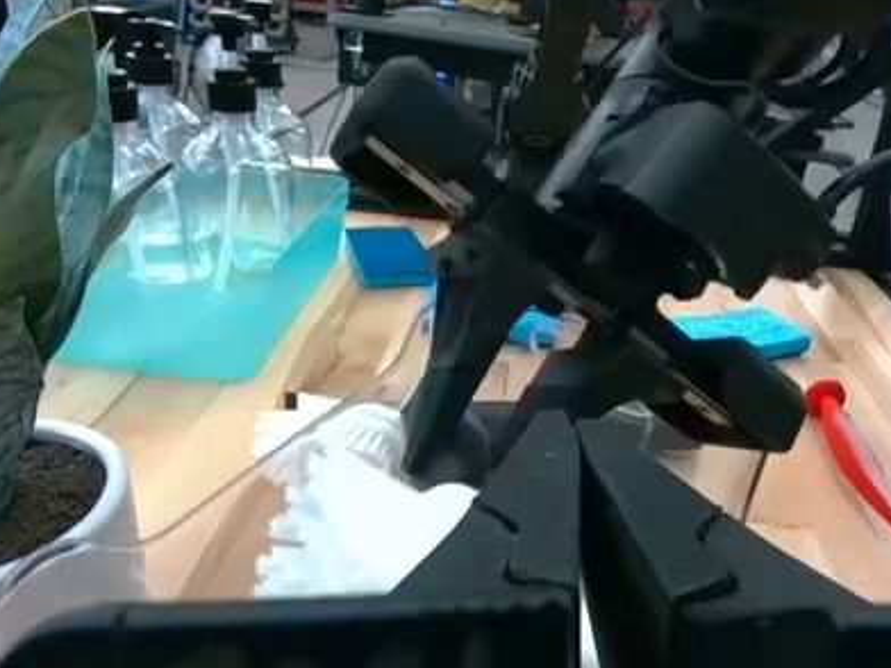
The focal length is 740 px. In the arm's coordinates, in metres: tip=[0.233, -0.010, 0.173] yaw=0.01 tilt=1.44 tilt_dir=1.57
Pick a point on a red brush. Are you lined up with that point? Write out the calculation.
Red brush: at (855, 457)
Going straight down, the gripper lands: below the image
Error right in the image ≈ 0.223 m
Error up in the image ≈ 0.278 m
Image right, in the arm's axes = (cos(yaw), sin(yaw)) = (cos(0.01), sin(0.01)) = (1.000, 0.010)
Image up, in the arm's axes = (-sin(yaw), cos(yaw)) = (-0.010, 1.000)
Move = error right × image right + error up × image up = 0.223 × (1.000, 0.010) + 0.278 × (-0.010, 1.000) = (0.220, 0.280) m
Goal = tip + move = (0.233, -0.010) + (0.220, 0.280) = (0.453, 0.270) m
Distance to move = √(0.220² + 0.280²) = 0.356 m
Lined up (within 0.02 m)? 0.356 ≥ 0.02, so no
